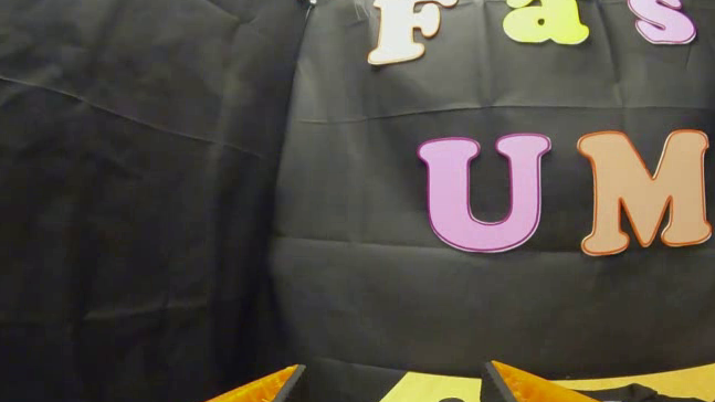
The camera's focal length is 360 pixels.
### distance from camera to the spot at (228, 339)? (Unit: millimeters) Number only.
737

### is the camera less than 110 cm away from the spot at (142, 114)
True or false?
True

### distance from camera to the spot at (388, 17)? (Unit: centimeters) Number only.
98.8

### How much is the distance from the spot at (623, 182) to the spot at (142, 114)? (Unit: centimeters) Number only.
98.9

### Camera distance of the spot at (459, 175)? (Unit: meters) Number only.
0.782

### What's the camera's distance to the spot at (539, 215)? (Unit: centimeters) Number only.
67.5

